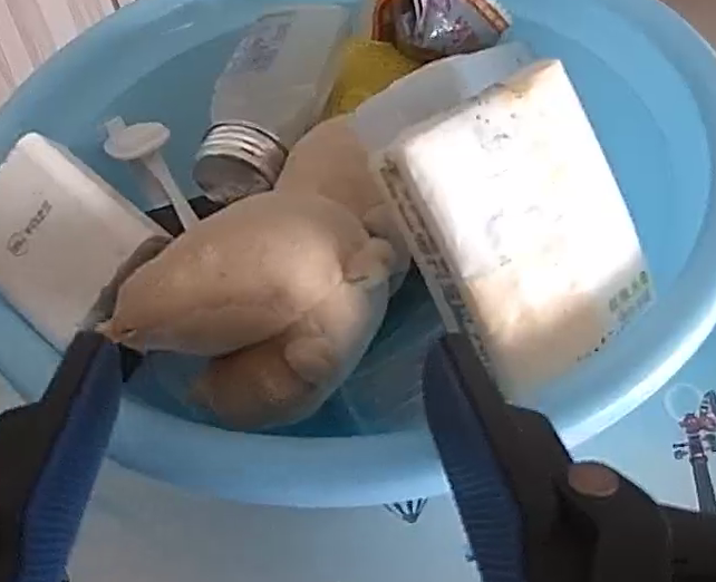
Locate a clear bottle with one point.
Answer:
[269,83]

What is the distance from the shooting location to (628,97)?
8.67 inches

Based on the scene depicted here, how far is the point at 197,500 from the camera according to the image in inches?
8.60

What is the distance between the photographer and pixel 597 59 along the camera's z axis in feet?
0.761

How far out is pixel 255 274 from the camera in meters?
0.134

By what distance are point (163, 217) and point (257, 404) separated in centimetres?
11.1

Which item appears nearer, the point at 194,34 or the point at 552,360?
the point at 552,360

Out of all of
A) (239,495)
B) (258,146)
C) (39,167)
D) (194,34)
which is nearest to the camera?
(239,495)

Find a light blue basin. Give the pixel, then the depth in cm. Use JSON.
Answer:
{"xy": [714, 129], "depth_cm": 17.4}

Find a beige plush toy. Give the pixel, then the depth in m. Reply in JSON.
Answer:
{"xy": [269, 297], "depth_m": 0.134}

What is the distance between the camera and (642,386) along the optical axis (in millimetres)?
126

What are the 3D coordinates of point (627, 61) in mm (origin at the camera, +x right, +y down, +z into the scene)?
(97, -76, 219)

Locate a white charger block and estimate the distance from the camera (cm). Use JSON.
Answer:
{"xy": [44, 239], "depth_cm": 15.0}

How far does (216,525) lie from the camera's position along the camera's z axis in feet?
0.694

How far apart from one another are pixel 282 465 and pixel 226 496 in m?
0.013

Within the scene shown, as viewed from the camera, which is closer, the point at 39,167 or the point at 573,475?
the point at 573,475

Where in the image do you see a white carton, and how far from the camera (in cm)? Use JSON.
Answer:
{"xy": [515, 219], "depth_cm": 13.1}

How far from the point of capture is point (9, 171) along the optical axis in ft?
0.495

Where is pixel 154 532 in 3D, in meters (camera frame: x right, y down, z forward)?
(-0.064, 0.082, 0.211)

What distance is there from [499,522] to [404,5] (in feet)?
0.620

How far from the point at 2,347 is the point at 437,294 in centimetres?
10.1

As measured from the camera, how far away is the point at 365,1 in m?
0.281
